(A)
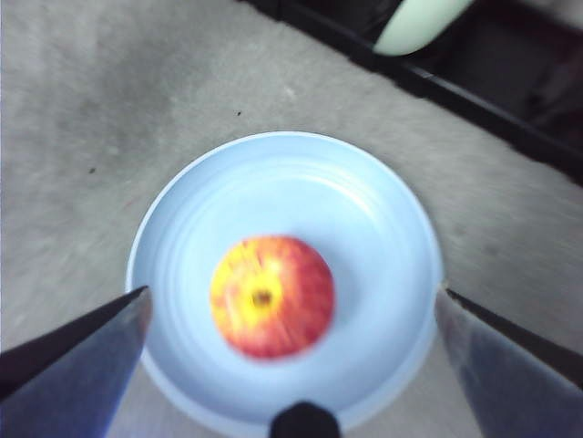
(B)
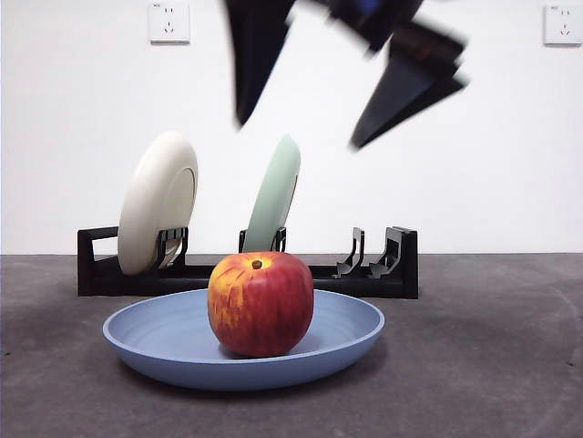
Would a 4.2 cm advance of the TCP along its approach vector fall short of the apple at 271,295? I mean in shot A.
yes
